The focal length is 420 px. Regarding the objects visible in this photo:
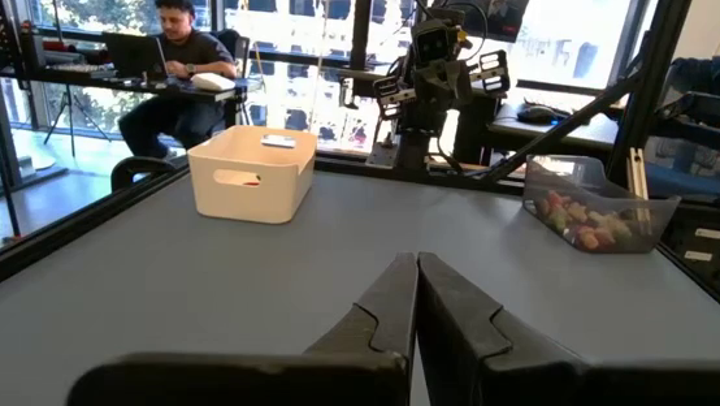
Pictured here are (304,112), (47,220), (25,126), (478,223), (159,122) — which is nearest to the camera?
(478,223)

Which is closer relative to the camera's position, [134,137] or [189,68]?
[189,68]

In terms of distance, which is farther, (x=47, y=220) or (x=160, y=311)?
(x=47, y=220)

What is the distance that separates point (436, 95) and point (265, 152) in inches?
11.70

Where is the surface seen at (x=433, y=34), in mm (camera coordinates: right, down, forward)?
(100, -228, 561)

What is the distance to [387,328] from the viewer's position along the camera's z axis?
0.066 m

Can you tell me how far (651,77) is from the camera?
0.652m

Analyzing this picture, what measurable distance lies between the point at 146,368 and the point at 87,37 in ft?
10.494

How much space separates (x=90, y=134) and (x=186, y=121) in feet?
5.022

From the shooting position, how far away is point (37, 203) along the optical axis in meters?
2.467

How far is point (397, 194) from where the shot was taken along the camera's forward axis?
688 millimetres

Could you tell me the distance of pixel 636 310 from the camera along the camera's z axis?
430 millimetres

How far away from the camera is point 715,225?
0.709 meters

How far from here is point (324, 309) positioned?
1.283 feet

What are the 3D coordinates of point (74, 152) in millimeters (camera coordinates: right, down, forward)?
(-2173, -383, 3277)

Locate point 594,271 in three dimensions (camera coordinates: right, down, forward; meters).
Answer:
(0.287, 0.084, 0.502)

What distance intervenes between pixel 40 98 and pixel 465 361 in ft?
14.165

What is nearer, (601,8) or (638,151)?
(638,151)

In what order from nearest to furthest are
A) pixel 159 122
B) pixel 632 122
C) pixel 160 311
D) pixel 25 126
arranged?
1. pixel 160 311
2. pixel 632 122
3. pixel 159 122
4. pixel 25 126

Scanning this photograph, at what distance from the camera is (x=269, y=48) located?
117.29 inches

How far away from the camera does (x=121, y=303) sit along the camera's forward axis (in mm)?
374

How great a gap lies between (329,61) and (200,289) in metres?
2.784

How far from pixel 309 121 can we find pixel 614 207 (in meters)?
2.754
